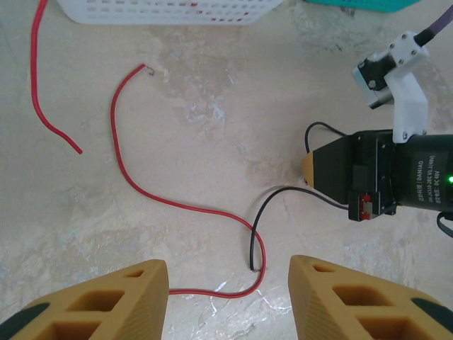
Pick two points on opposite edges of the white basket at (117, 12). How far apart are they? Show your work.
Real size ≈ 18.8 cm
Edges: (65, 12), (266, 12)
Apparent size = 266 - 65 = 201 px
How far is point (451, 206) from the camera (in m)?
0.18
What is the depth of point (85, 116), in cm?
23.4
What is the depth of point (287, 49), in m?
0.34
